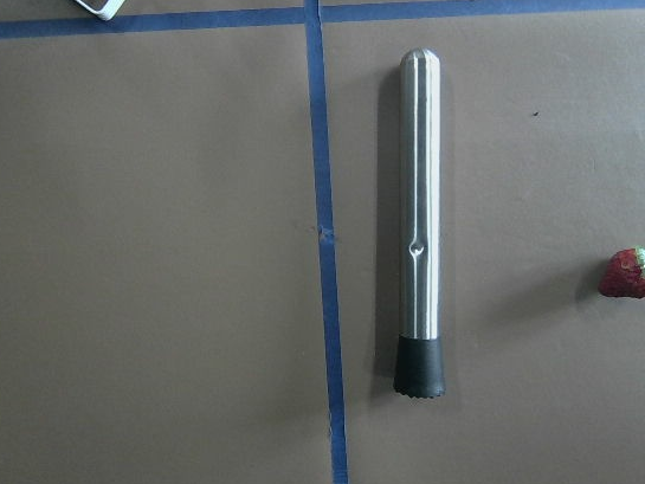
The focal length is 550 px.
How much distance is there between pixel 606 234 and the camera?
0.357m

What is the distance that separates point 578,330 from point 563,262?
0.154ft

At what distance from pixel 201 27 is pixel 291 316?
187 mm

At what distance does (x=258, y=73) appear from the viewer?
33.5cm

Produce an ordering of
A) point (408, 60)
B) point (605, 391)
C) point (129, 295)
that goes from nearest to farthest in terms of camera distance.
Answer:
1. point (408, 60)
2. point (129, 295)
3. point (605, 391)

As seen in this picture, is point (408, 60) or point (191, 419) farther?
point (191, 419)

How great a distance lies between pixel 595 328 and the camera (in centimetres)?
36.3

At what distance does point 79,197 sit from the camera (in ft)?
1.109

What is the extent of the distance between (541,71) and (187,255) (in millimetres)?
250

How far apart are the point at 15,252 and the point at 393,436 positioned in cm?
26.6

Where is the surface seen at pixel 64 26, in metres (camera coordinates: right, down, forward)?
(-0.154, -0.129, 0.326)

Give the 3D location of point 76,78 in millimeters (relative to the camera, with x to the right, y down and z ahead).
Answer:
(-149, -99, 330)

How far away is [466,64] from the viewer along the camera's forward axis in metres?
0.341

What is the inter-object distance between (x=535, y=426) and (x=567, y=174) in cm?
16.8

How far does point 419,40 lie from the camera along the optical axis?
338mm

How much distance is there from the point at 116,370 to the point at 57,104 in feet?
0.553

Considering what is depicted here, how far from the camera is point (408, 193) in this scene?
0.332 metres

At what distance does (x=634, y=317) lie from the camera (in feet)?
1.194

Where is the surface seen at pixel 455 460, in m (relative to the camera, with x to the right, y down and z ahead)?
(0.088, 0.145, 0.368)

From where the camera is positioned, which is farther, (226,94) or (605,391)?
(605,391)

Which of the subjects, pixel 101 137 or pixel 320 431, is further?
pixel 320 431

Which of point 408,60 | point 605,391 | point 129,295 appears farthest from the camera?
point 605,391

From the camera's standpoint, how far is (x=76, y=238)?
1.117ft
